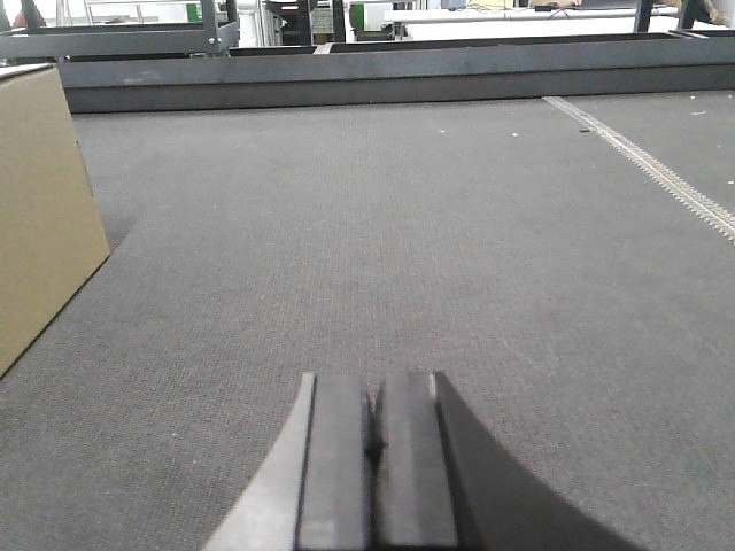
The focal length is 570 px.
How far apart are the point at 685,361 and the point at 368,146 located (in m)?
0.498

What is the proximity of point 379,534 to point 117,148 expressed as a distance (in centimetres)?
81.3

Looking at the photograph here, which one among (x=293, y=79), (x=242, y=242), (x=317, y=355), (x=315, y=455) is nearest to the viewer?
(x=315, y=455)

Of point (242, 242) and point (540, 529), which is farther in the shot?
point (242, 242)

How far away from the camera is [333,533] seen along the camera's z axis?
0.072 metres

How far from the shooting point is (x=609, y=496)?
252 millimetres

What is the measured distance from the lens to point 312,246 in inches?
19.34

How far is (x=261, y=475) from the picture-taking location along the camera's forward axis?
84 mm

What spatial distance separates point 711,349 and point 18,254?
17.06 inches

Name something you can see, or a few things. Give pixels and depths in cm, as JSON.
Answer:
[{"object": "cardboard box", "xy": [40, 219], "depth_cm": 39.8}]

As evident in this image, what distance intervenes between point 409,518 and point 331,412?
0.085 feet

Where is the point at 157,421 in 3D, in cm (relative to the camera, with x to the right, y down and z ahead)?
(-11.1, 8.8, 30.3)

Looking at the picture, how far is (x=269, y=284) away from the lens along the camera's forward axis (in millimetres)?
435

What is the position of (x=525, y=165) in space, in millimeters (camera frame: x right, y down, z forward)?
(180, -105, 650)

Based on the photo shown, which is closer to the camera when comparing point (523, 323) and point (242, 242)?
point (523, 323)

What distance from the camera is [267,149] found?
2.453 feet

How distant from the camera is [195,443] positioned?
289mm

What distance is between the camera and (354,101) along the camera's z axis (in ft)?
3.139
